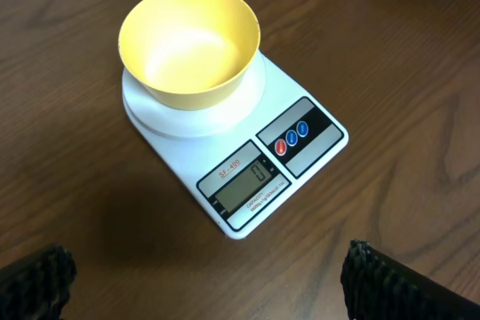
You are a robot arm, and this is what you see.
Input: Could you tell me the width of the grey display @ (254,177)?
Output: To grasp the grey display @ (254,177), the gripper must open about 2.0 cm.
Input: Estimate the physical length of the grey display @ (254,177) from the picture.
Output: The overall length of the grey display @ (254,177) works out to 5.0 cm.
